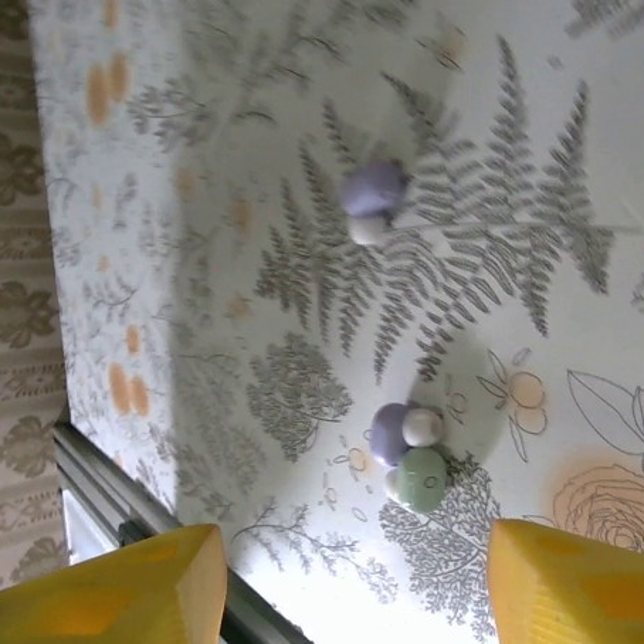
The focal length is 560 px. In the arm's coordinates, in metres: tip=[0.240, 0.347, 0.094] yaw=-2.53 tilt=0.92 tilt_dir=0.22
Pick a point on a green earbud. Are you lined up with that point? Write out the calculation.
Green earbud: pixel (422, 480)
Where the gripper would land if lowered vertically: (587, 449)
Error right in the picture ≈ -0.046 m
Error up in the picture ≈ -0.018 m
Picture right, in the arm's axes = (cos(yaw), sin(yaw)) = (cos(-2.53), sin(-2.53)) = (-0.819, -0.574)
Picture up, in the arm's axes = (-sin(yaw), cos(yaw)) = (0.574, -0.819)
Move = error right × picture right + error up × picture up = -0.046 × (-0.819, -0.574) + (-0.018) × (0.574, -0.819) = (0.027, 0.041) m
Goal = tip + move = (0.240, 0.347) + (0.027, 0.041) = (0.267, 0.388) m
Distance to move = √(0.027² + 0.041²) = 0.049 m
Lined up (within 0.02 m)? 0.049 ≥ 0.02, so no
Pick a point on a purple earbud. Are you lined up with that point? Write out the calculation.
Purple earbud: pixel (392, 430)
Where the gripper would land if lowered vertically: (587, 449)
Error right in the picture ≈ -0.057 m
Error up in the picture ≈ -0.004 m
Picture right, in the arm's axes = (cos(yaw), sin(yaw)) = (cos(-2.53), sin(-2.53)) = (-0.819, -0.574)
Picture up, in the arm's axes = (-sin(yaw), cos(yaw)) = (0.574, -0.819)
Move = error right × picture right + error up × picture up = -0.057 × (-0.819, -0.574) + (-0.004) × (0.574, -0.819) = (0.044, 0.036) m
Goal = tip + move = (0.240, 0.347) + (0.044, 0.036) = (0.284, 0.383) m
Distance to move = √(0.044² + 0.036²) = 0.057 m
Lined up (within 0.02 m)? 0.057 ≥ 0.02, so no
